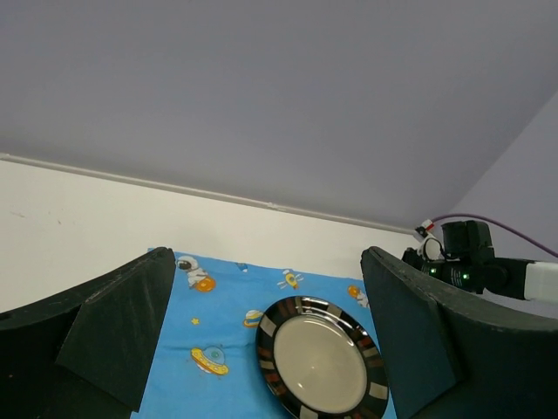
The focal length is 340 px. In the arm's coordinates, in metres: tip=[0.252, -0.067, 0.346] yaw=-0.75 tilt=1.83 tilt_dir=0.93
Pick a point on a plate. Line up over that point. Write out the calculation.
Plate: at (320, 360)
Going straight down, the gripper lands: below the picture
Error right in the picture ≈ 0.210 m
Error up in the picture ≈ 0.191 m
Picture right, in the arm's axes = (cos(yaw), sin(yaw)) = (cos(-0.75), sin(-0.75)) = (0.732, -0.682)
Picture up, in the arm's axes = (-sin(yaw), cos(yaw)) = (0.682, 0.732)
Move = error right × picture right + error up × picture up = 0.210 × (0.732, -0.682) + 0.191 × (0.682, 0.732) = (0.284, -0.003) m
Target = tip + move = (0.252, -0.067) + (0.284, -0.003) = (0.536, -0.070) m
Length of the move = √(0.284² + (-0.003)²) = 0.284 m
Lined up before moving (within 0.02 m)? 0.284 ≥ 0.02, so no
